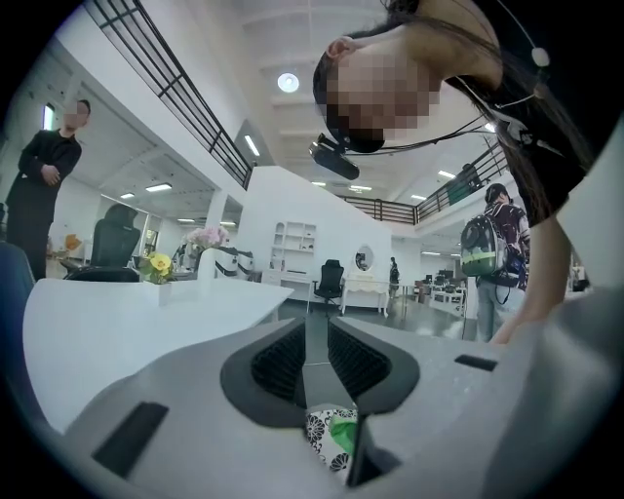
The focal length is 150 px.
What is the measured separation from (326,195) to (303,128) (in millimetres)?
3598

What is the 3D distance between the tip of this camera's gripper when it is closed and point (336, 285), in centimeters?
307.4

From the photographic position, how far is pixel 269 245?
3.33 m

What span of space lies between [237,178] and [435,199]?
20.136 ft

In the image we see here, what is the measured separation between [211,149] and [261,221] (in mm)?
1962

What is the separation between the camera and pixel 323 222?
343.1cm

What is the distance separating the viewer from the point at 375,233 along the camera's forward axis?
3.39 metres

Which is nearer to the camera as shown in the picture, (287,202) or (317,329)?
(317,329)

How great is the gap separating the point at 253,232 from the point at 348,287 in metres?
2.53

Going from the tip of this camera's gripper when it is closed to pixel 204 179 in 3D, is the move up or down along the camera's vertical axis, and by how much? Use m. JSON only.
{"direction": "up", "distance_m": 1.393}

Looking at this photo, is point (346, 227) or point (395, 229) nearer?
point (346, 227)

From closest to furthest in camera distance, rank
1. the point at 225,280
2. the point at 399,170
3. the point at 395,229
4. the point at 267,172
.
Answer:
1. the point at 225,280
2. the point at 267,172
3. the point at 395,229
4. the point at 399,170

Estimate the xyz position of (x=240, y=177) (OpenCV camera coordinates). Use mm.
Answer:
(-2004, -1899, 3526)

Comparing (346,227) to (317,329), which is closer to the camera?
(317,329)

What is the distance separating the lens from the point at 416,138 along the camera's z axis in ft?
13.57

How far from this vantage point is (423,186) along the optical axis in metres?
6.01

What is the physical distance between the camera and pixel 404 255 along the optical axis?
5.82 m

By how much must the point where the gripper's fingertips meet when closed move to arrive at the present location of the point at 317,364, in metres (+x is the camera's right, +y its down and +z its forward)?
(0.020, 1.010, 1.013)

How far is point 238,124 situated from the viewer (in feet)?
9.79

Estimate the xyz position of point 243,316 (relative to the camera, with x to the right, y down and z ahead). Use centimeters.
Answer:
(-22.1, 21.4, 40.7)

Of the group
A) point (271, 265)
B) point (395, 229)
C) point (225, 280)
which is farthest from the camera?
point (395, 229)

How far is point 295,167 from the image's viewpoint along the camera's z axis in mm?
6893

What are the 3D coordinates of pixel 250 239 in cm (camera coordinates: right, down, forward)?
(-155.0, -20.4, 338.1)

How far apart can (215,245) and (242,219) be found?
3.34 meters

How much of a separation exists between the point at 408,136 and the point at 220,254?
22.850ft

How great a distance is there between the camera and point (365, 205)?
5182 mm

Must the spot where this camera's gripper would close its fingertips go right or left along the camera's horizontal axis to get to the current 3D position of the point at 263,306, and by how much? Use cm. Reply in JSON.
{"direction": "left", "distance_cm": 21.0}
